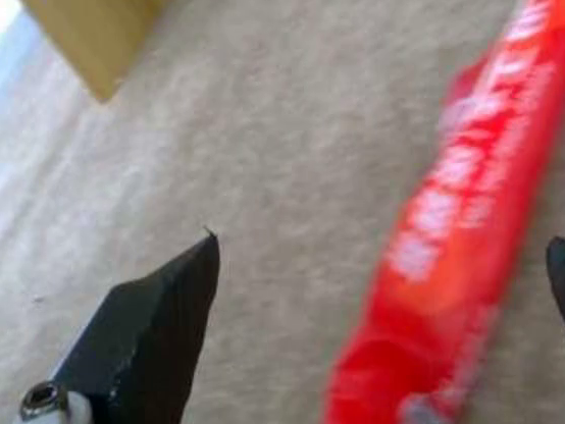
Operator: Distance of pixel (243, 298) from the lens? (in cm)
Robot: I'd estimate 30 cm.
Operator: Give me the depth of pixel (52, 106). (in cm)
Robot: It's 84 cm away.
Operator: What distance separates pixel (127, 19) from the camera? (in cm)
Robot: It's roughly 71 cm from the lens.
